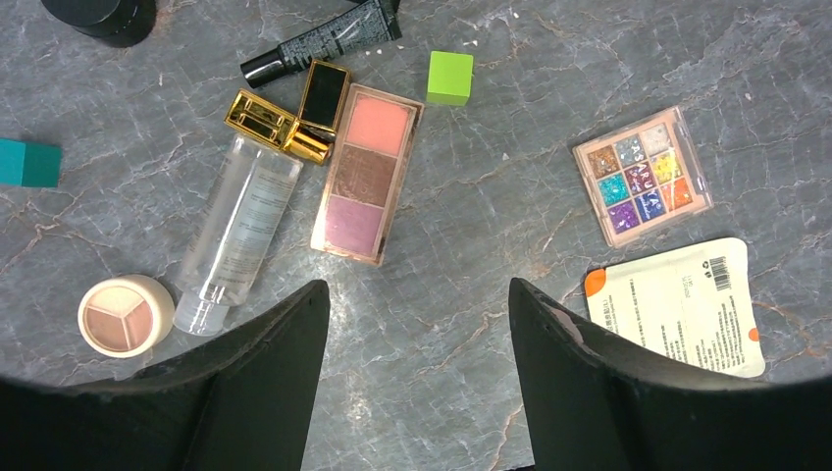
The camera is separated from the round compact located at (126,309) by 26 cm.
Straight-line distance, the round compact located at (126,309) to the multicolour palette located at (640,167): 33 cm.
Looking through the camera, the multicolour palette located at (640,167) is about 27 cm away.
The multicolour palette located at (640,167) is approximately 7 cm in width.
